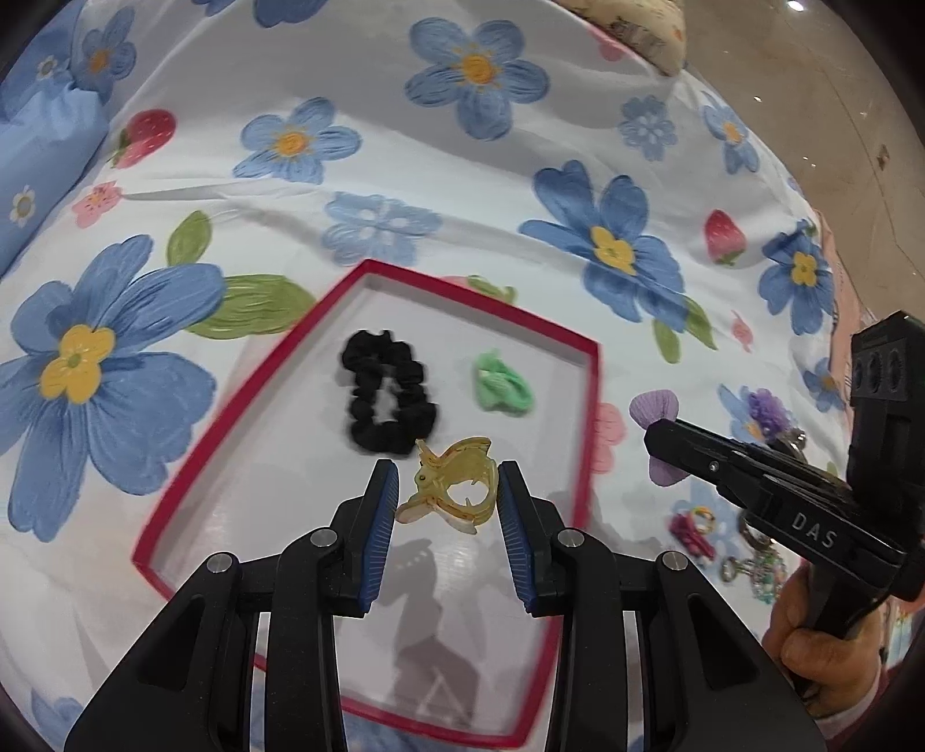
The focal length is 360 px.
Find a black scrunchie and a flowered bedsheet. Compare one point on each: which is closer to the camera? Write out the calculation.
Black scrunchie: pixel (374, 356), depth ≈ 23.8 cm
Flowered bedsheet: pixel (496, 147), depth ≈ 37.0 cm
Depths: 23.8 < 37.0
Closer to the camera: black scrunchie
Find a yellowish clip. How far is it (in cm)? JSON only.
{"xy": [467, 460], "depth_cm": 11.9}
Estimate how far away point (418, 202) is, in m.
0.346
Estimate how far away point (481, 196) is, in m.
0.384
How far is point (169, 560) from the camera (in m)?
0.135
